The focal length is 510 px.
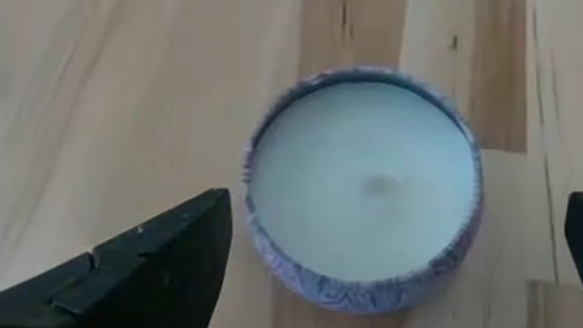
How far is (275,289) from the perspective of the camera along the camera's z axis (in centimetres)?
14.9

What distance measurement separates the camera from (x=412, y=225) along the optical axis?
12.3cm

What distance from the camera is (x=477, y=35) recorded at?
0.174 metres

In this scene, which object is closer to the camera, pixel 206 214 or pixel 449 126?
pixel 206 214

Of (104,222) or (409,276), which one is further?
(104,222)

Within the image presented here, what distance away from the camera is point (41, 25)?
0.206 metres

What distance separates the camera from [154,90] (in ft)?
0.606

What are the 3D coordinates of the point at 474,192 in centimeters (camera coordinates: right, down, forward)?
(4.4, 0.7, 11.8)

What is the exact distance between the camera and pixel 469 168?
0.396 feet

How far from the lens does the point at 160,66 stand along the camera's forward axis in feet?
0.619

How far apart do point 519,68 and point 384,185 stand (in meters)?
0.077

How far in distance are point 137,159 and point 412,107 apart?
9.4cm

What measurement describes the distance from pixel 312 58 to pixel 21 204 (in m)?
0.106

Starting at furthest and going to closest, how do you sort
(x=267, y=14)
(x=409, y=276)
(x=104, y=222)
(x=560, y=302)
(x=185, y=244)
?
1. (x=267, y=14)
2. (x=104, y=222)
3. (x=560, y=302)
4. (x=409, y=276)
5. (x=185, y=244)

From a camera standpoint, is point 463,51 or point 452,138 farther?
point 463,51

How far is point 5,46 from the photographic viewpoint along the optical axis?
204mm

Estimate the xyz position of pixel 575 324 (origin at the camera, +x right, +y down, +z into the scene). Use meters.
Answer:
(0.077, 0.044, 0.132)

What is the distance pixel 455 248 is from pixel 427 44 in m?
0.088

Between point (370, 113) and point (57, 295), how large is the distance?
0.288 ft

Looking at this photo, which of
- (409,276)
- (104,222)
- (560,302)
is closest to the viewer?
(409,276)

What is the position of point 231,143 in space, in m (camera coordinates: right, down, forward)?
(-0.019, -0.007, 0.171)

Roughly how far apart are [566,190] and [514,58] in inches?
1.97

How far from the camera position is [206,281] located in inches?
3.84
